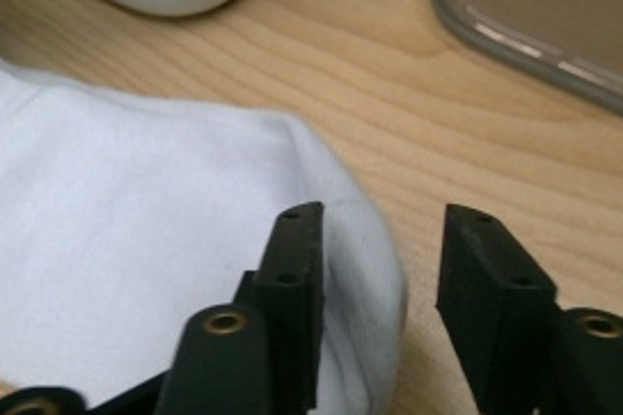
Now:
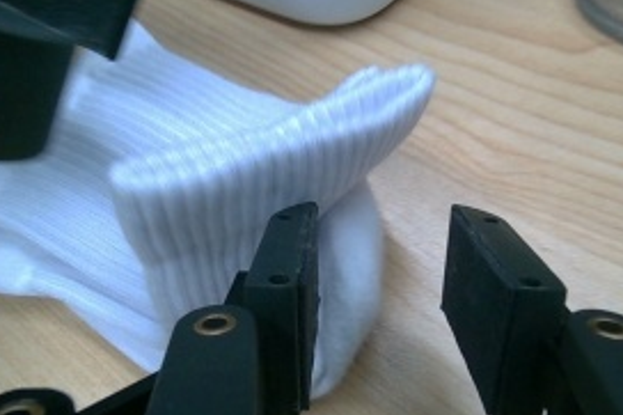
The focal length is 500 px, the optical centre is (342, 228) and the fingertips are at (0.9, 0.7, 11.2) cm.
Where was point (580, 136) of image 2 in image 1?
[412, 147]
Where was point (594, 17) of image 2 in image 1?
[444, 17]
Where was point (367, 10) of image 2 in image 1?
out of view
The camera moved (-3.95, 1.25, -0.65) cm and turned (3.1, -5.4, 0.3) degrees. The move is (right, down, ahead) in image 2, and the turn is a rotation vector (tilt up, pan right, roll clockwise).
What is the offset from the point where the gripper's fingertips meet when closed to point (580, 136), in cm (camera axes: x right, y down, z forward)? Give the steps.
In image 1: (412, 147)
Lens distortion: small
Corrected for the turn = (412, 147) rotated by (-3.1, 5.4, -0.3) degrees = (460, 173)
Shift in x = 460 - 580 = -120 px
Pixels from centre = 460 - 342 = 118 px
Depth = (focal length * move right - pixels from centre * move ahead) / shift = (500 * (-3.95) - 118 * (-0.65)) / (-120) = (-1975 - (-76.7)) / (-120) = -1898.3 / (-120) = 15.8 cm
Right of the camera = (x - centre x) * depth / focal length = (580 - 342) * 15.8 / 500 = 7.5 cm
Down from the camera = (y - centre y) * depth / focal length = (136 - 228) * 15.8 / 500 = -2.9 cm
From the fingertips = (right, down, depth) - fingertips = (7.5, -2.9, 15.8) - (0.9, 0.7, 11.2) = (6.6, -3.6, 4.6) cm
Is that point where the fingertips would close? no
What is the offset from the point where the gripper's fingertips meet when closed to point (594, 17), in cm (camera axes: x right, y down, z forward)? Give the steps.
In image 1: (444, 17)
Lens distortion: small
Corrected for the turn = (444, 17) rotated by (-3.1, 5.4, -0.3) degrees = (490, 43)
Shift in x = 490 - 594 = -104 px
Pixels from centre = 490 - 342 = 148 px
Depth = (focal length * move right - pixels from centre * move ahead) / shift = (500 * (-3.95) - 148 * (-0.65)) / (-104) = (-1975 - (-96.2)) / (-104) = -1878.8 / (-104) = 18.1 cm
Right of the camera = (x - centre x) * depth / focal length = (594 - 342) * 18.1 / 500 = 9.1 cm
Down from the camera = (y - centre y) * depth / focal length = (17 - 228) * 18.1 / 500 = -7.6 cm
From the fingertips = (right, down, depth) - fingertips = (9.1, -7.6, 18.1) - (0.9, 0.7, 11.2) = (8.2, -8.3, 6.9) cm
Is that point where the fingertips would close? no
